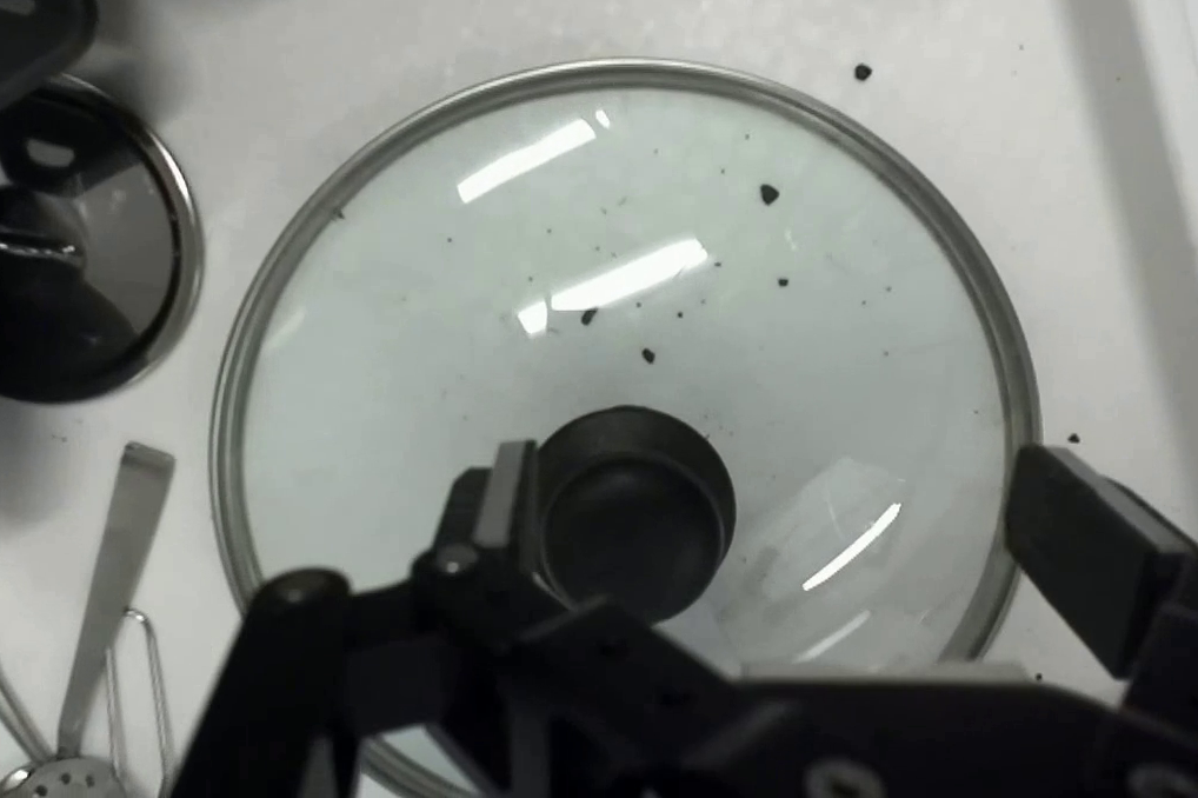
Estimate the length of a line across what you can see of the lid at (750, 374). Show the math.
Actual span ~ 24.9 cm
Opposite edges: (249, 299), (1036, 417)
Span in the image = sqrt((1036 - 249)**2 + (417 - 299)**2) = 796 px
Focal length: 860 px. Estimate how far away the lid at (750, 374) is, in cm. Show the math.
Distance from the camera = focal length * actual span / span in the image = 860 * 24.9 / 796 = 26.9 cm
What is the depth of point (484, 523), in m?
0.127
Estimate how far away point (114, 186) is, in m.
0.262
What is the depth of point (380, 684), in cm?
11.0
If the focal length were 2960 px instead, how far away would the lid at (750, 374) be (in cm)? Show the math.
Distance from the camera = focal length * actual span / span in the image = 2960 * 24.9 / 796 = 92.6 cm
